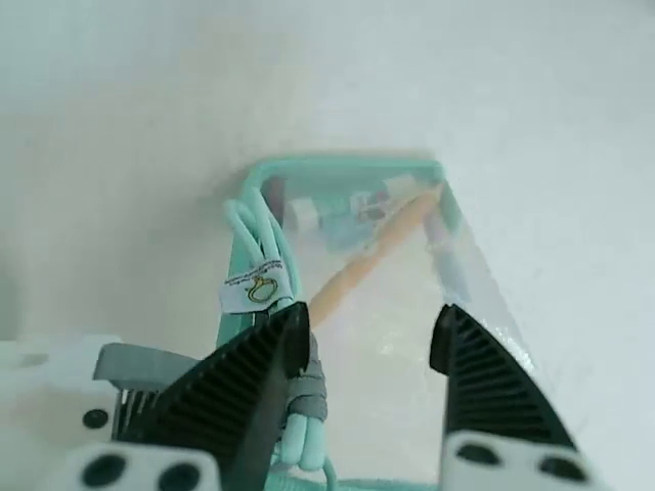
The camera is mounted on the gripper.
pixel (53, 181) z-depth	27.3 centimeters
depth at pixel (519, 216)	31.6 centimeters
distance from camera to pixel (596, 153)	32.4 centimeters
camera range to pixel (318, 180)	29.7 centimeters
range to pixel (357, 432)	30.0 centimeters
pixel (177, 20) z distance from camera	28.5 centimeters
